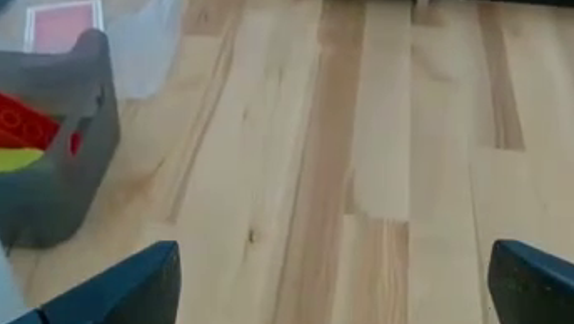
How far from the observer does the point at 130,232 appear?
1.168 ft

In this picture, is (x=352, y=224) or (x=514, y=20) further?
(x=514, y=20)

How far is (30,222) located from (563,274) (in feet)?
1.023

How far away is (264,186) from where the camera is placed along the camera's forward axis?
383 millimetres

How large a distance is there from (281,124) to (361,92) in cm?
7.6

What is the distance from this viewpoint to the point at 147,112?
43.5 cm

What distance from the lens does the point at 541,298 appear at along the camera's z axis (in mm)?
87

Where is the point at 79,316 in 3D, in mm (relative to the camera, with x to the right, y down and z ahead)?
(-28, 21, 72)

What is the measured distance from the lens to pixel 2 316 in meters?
0.277

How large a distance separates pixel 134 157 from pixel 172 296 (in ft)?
1.039

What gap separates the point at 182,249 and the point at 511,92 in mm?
298

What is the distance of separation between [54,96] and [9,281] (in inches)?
6.88

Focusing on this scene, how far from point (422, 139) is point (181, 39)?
0.241 m

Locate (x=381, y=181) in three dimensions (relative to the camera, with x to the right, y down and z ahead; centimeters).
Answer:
(6.8, 1.4, 38.6)

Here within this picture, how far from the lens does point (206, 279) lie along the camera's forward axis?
1.091 feet

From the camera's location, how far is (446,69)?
0.471m

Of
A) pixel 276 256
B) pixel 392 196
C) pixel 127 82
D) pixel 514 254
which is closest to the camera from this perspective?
pixel 514 254

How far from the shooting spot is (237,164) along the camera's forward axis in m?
0.397

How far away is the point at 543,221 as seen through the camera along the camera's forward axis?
0.361 metres

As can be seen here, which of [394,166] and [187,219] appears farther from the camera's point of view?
[394,166]

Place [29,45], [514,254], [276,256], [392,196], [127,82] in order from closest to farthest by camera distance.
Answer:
[514,254] < [276,256] < [392,196] < [127,82] < [29,45]

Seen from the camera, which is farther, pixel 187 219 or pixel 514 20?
pixel 514 20

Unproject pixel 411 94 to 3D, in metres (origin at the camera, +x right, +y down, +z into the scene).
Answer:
(0.103, -0.056, 0.449)
